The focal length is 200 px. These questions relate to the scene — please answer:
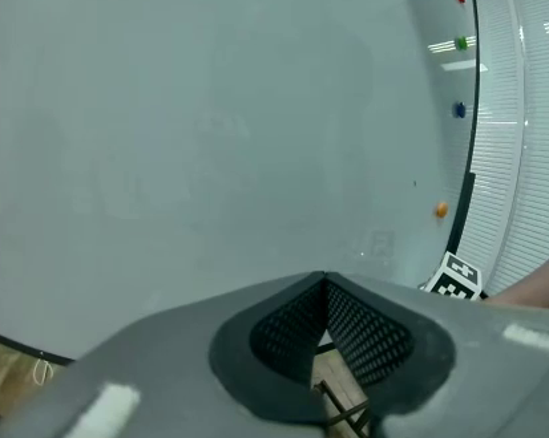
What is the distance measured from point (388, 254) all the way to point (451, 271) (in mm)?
96

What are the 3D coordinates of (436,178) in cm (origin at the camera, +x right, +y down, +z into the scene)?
(26.3, -5.6, 25.6)

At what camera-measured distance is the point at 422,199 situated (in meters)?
0.262

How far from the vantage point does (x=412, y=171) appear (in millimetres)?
237

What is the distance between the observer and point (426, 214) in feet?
0.908

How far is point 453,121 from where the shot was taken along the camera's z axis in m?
0.223

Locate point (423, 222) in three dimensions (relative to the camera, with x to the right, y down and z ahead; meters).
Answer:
(0.245, 0.016, 0.281)

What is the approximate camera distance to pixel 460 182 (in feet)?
0.912

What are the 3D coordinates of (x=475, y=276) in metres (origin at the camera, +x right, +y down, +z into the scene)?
(0.276, 0.103, 0.203)

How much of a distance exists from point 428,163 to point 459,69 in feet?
0.639

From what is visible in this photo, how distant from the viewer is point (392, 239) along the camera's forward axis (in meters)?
0.272

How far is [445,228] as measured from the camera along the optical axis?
311 mm

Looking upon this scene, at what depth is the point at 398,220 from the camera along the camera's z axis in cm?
26.1

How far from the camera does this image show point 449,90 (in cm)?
20.0
